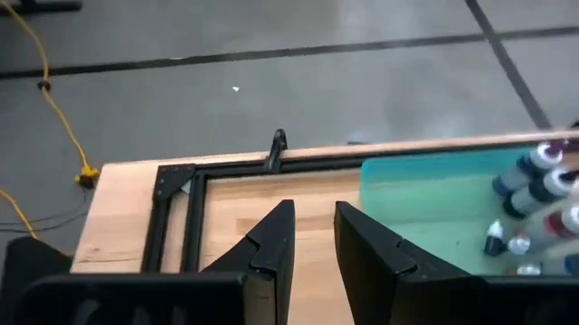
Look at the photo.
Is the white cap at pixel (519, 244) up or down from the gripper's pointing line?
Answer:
down
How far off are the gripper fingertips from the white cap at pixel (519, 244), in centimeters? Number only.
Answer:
38.3
